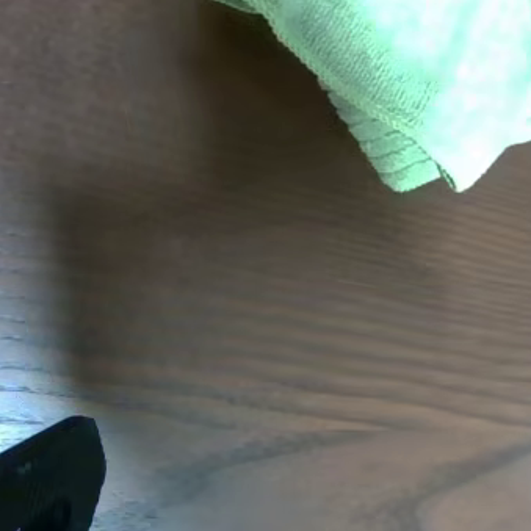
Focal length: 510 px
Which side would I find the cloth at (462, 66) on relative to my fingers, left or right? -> right
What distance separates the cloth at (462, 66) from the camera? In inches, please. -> 8.1
